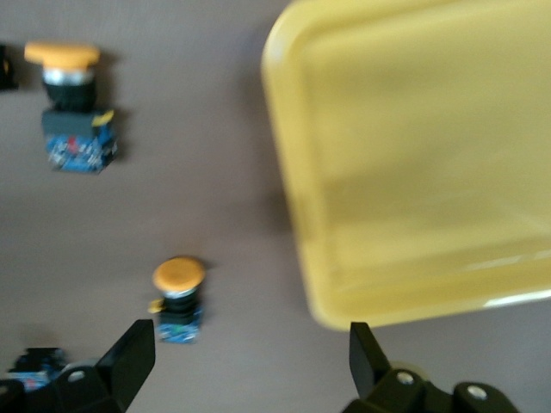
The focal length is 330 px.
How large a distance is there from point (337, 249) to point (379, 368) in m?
0.183

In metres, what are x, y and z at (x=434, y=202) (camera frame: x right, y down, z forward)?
(0.131, -0.004, 0.277)

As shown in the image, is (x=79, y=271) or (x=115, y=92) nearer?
(x=115, y=92)

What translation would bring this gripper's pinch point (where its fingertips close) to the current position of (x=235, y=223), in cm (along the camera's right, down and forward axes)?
(-2.5, -4.7, 11.7)

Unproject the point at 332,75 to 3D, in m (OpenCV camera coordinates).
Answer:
(0.038, -0.092, 0.230)

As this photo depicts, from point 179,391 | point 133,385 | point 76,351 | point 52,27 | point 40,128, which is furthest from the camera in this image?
point 179,391

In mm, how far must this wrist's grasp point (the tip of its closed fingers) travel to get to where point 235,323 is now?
180

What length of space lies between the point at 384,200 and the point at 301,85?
0.115 meters

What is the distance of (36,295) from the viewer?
1.013ft

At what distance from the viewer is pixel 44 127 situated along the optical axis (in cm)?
20.9

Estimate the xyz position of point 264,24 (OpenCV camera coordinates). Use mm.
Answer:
(-8, -120, 216)

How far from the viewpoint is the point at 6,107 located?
0.767 feet

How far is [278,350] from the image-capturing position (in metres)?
0.351

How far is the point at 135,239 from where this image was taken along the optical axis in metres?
0.285

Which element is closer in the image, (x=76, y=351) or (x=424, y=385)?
(x=424, y=385)

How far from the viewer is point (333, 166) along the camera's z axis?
260 millimetres

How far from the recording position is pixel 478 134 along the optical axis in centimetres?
25.2

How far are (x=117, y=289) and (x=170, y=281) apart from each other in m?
0.070

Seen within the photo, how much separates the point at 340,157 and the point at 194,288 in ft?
0.546

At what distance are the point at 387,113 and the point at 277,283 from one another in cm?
17.5

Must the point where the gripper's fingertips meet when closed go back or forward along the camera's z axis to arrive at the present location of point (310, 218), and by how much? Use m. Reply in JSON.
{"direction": "forward", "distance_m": 0.091}

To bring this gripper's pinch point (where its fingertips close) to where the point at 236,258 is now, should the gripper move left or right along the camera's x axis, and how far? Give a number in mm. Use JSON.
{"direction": "left", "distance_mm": 26}

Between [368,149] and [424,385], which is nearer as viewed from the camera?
[424,385]

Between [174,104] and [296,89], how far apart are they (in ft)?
0.288

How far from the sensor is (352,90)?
0.235m

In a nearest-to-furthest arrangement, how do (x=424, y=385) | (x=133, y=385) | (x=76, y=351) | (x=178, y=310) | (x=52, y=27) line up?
(x=424, y=385) → (x=133, y=385) → (x=52, y=27) → (x=178, y=310) → (x=76, y=351)

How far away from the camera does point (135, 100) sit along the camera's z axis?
0.770ft
